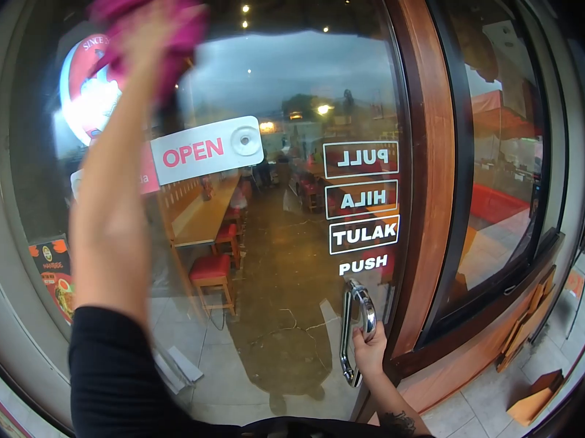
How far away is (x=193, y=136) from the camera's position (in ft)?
0.92

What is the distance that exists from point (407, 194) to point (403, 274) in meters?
0.16

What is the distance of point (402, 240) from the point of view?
15.88 inches

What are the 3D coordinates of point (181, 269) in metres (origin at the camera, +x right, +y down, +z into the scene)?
(-0.831, 0.384, 1.530)

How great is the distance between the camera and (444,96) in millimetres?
269

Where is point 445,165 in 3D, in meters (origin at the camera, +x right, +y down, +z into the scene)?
(0.259, -0.089, 0.309)

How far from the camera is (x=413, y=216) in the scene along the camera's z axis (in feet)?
1.19

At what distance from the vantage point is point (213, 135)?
0.934 feet

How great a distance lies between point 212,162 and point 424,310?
1.733ft

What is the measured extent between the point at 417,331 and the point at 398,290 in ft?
0.50

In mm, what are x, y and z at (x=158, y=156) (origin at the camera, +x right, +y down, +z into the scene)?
(-193, -92, 276)

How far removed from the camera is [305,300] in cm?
197.0

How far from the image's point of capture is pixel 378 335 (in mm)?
354

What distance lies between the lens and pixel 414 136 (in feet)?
1.02

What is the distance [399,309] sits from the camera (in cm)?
43.3
